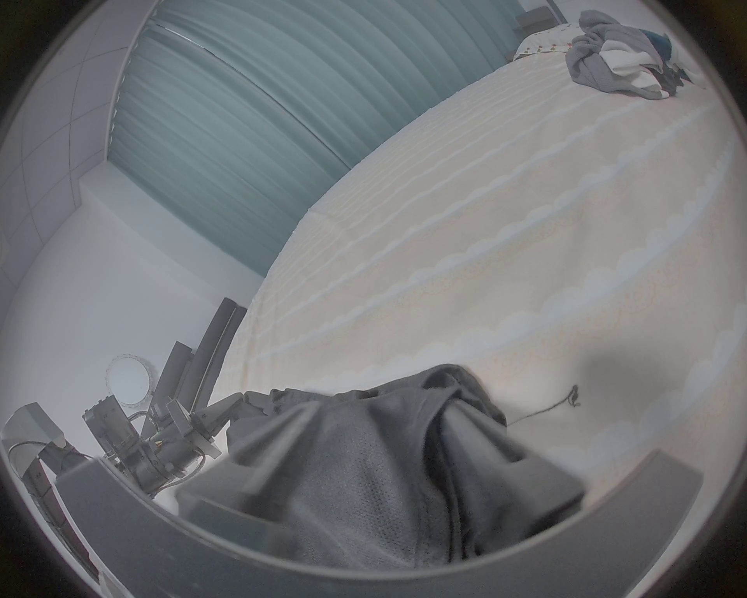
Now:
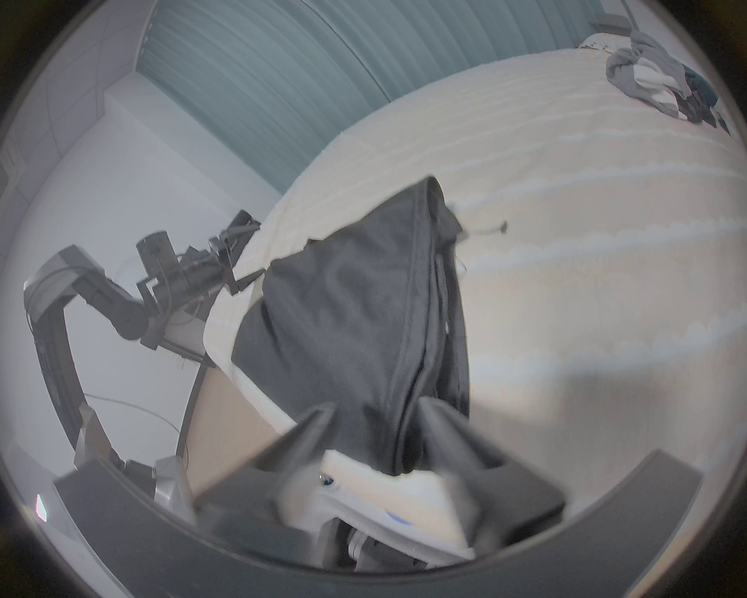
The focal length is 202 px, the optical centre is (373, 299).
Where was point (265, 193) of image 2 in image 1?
[247, 278]
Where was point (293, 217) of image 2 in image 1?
[267, 323]
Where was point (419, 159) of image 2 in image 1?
[398, 246]
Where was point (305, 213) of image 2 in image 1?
[278, 321]
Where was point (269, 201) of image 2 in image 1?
[251, 288]
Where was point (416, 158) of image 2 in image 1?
[393, 244]
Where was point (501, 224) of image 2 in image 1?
[569, 383]
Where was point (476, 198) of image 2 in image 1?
[512, 327]
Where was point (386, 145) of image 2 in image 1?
[354, 226]
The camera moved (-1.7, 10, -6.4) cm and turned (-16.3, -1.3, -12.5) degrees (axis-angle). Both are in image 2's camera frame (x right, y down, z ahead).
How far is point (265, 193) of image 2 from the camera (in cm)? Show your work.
Same point in image 1: (247, 278)
Lens distortion: too large to triangulate
Estimated depth ~ 199.7 cm
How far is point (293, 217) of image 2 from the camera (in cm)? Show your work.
Same point in image 1: (267, 323)
Lens distortion: too large to triangulate
Estimated depth ~ 50.9 cm
